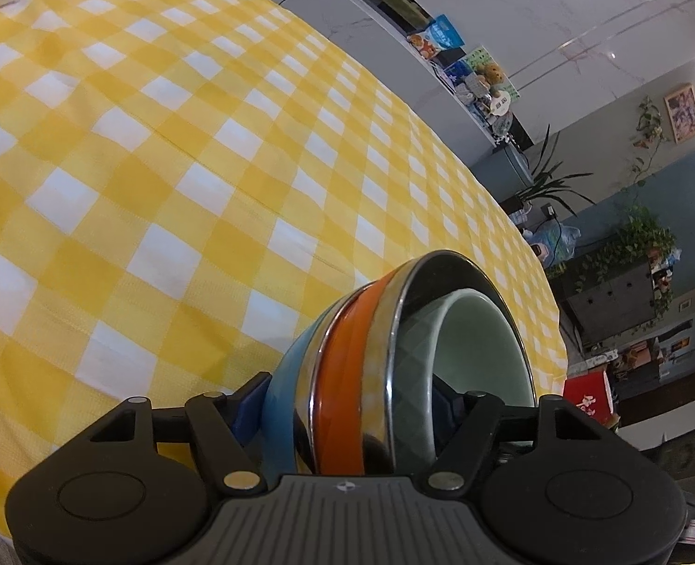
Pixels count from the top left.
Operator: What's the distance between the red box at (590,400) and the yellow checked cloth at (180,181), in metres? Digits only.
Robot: 0.619
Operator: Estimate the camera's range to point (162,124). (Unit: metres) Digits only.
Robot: 0.163
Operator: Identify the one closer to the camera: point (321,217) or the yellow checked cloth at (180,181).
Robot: yellow checked cloth at (180,181)
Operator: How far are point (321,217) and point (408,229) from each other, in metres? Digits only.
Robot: 0.108
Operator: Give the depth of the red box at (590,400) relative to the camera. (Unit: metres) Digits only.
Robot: 0.450
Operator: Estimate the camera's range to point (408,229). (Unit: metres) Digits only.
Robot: 0.308
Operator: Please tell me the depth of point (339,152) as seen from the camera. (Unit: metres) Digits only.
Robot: 0.279
